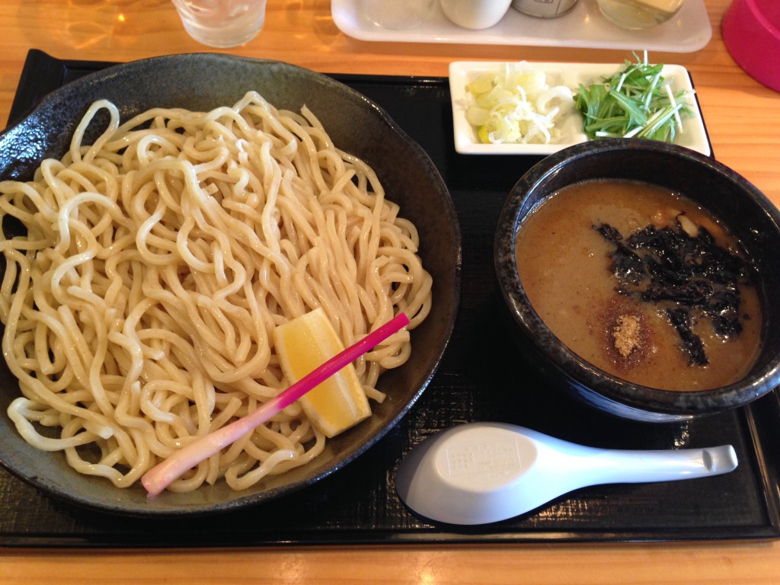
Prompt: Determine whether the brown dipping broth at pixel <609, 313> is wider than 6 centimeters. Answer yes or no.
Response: yes

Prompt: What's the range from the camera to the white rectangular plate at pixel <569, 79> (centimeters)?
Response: Around 48.7 centimeters.

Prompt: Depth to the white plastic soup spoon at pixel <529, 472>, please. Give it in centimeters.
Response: Its depth is about 33.3 centimeters.

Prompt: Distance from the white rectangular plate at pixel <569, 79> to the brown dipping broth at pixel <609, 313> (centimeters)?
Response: Around 20.6 centimeters, point to point.

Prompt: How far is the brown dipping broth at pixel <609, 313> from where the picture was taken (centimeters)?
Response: Depth: 34.4 centimeters.

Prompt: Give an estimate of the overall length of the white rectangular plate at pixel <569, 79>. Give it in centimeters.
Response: My estimate is 15.3 centimeters.

